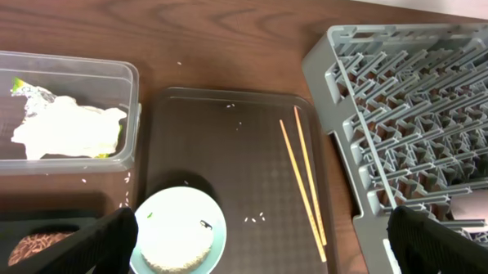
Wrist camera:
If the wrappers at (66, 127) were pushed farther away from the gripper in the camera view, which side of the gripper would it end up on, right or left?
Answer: Left
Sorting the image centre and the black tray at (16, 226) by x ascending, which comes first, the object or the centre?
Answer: The object
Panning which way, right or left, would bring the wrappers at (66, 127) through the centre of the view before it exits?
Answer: Left
